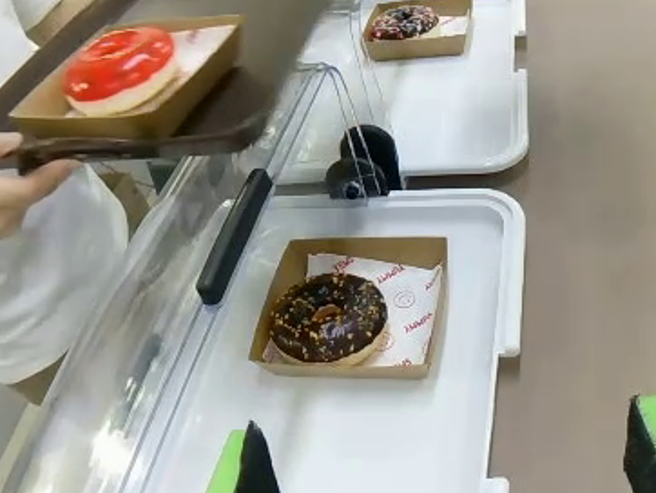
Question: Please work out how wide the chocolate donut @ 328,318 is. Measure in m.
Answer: ~0.092 metres

